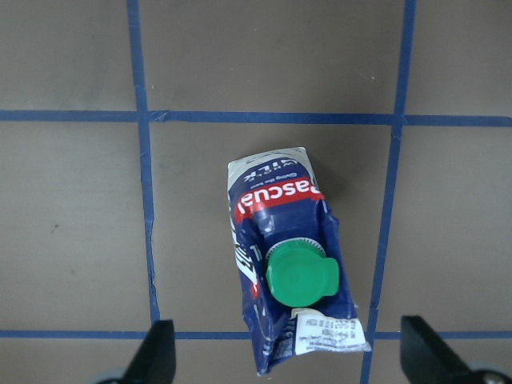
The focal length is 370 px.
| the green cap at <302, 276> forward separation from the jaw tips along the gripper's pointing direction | 17 mm |
